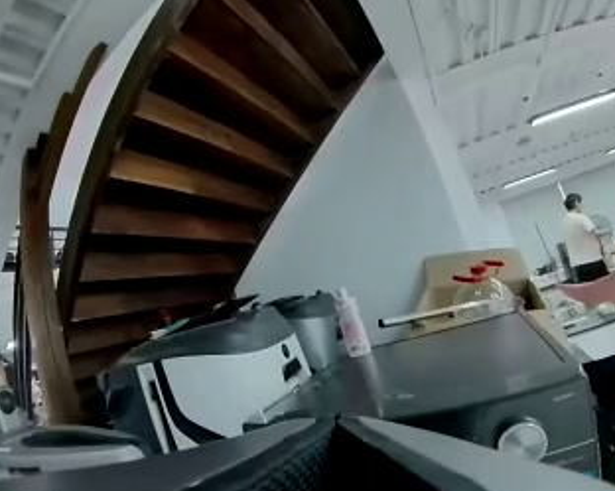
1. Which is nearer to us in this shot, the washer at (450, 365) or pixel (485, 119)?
the washer at (450, 365)
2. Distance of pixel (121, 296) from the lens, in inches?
65 in
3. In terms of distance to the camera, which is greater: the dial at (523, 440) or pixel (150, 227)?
pixel (150, 227)
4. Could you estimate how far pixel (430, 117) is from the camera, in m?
2.08 m
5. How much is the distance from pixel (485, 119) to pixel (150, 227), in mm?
3718 mm
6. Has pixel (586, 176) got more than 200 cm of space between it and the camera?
yes
